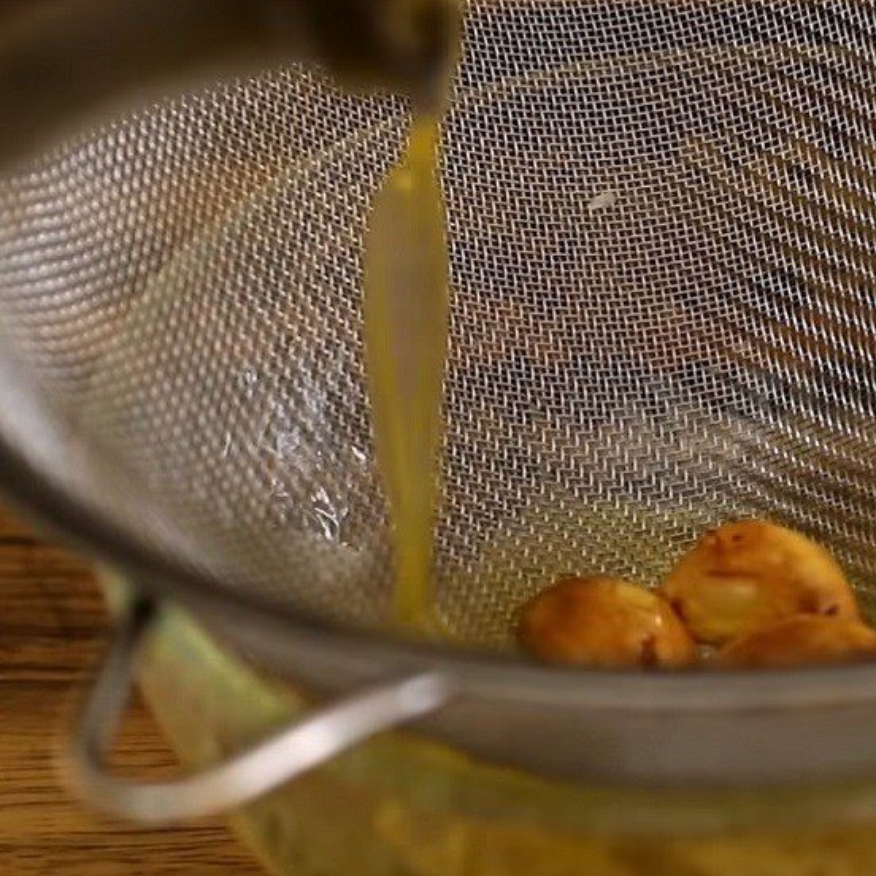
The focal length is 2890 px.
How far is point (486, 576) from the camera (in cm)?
40.3
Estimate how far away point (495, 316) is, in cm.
42.0
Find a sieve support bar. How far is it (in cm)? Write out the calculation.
Location: (235, 768)
Edge pixels: (67, 746), (445, 702)
Size in the image = √((445 − 67)² + (746 − 702)²) = 381 px
Physical size ≈ 3.5 cm
Distance from the camera = focal length × physical size / size in the image = 2890 × 3.5 / 381 = 26.5 cm
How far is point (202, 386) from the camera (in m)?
0.379
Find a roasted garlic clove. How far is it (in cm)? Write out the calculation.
Location: (754, 581)
Edge pixels: (662, 587), (845, 573)
Size in the image = √((845 − 662)² + (587 − 573)²) = 184 px
Physical size ≈ 2.3 cm
Distance from the camera = focal length × physical size / size in the image = 2890 × 2.3 / 184 = 36.1 cm
